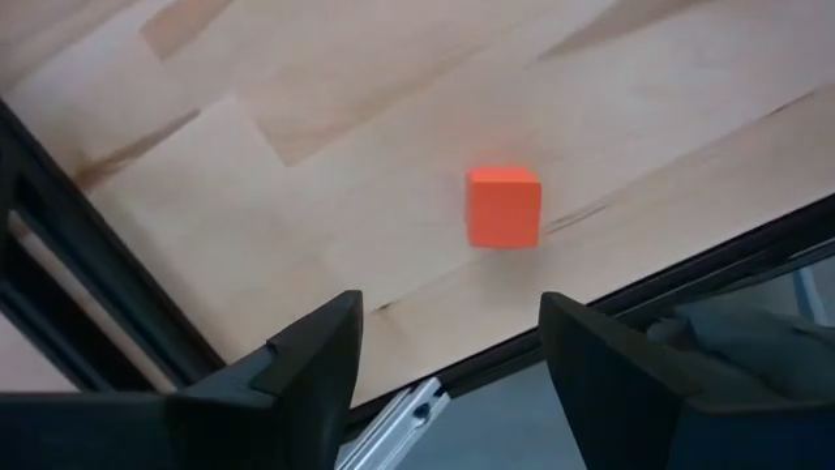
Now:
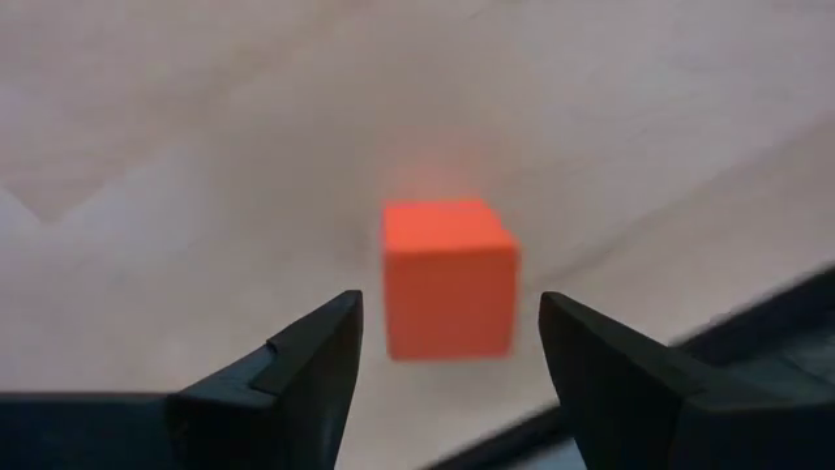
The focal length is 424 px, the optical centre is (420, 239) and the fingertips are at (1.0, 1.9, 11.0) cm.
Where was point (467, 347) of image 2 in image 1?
[517, 242]
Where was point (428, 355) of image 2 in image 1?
[495, 245]
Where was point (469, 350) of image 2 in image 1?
[517, 243]
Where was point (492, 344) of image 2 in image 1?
[528, 239]
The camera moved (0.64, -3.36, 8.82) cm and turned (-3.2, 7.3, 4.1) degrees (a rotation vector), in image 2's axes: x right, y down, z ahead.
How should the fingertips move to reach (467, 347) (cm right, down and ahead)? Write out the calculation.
Match in image 1: (517, 242)
Lens distortion: small
Corrected for the turn = (517, 242) rotated by (3.2, -7.3, -4.1) degrees = (461, 214)
Disparity in y = 214 − 347 = -133 px
Pixels from centre = 214 − 239 = -25 px
Depth = (focal length × move down − pixels from centre × move ahead) / disparity = (424 × (-3.36) − (-25) × 8.82) / (-133) = (-1424.64 − (-220.5)) / (-133) = -1204.14 / (-133) = 9.1 cm
Right of the camera = (x − centre x) × depth / focal length = (467 − 420) × 9.1 / 424 = 1.0 cm
Down from the camera = (y − centre y) × depth / focal length = (347 − 239) × 9.1 / 424 = 2.3 cm
From the fingertips = (right, down, depth) − fingertips = (1.0, 2.3, 9.1) − (1.0, 1.9, 11.0) = (0.0, 0.4, -1.9) cm
Is that point where the fingertips would close? yes
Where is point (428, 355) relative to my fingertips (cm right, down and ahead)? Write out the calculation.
Match in image 1: (495, 245)
Lens distortion: small
Corrected for the turn = (495, 245) rotated by (3.2, -7.3, -4.1) degrees = (440, 218)
Disparity in y = 218 − 355 = -137 px
Pixels from centre = 218 − 239 = -21 px
Depth = (focal length × move down − pixels from centre × move ahead) / disparity = (424 × (-3.36) − (-21) × 8.82) / (-137) = (-1424.64 − (-185.22)) / (-137) = -1239.42 / (-137) = 9.0 cm
Right of the camera = (x − centre x) × depth / focal length = (428 − 420) × 9.0 / 424 = 0.2 cm
Down from the camera = (y − centre y) × depth / focal length = (355 − 239) × 9.0 / 424 = 2.5 cm
From the fingertips = (right, down, depth) − fingertips = (0.2, 2.5, 9.0) − (1.0, 1.9, 11.0) = (-0.8, 0.6, -2.0) cm
Is that point where the fingertips would close? yes
